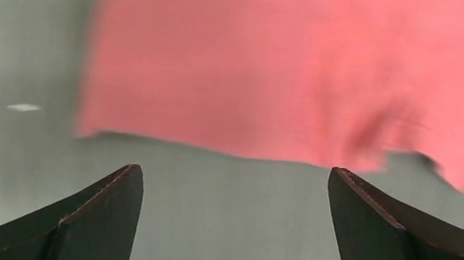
Estimate depth: the red t-shirt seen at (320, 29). (in centimeters) Digits only.

24

Is the red t-shirt to the gripper's left or to its right?

right

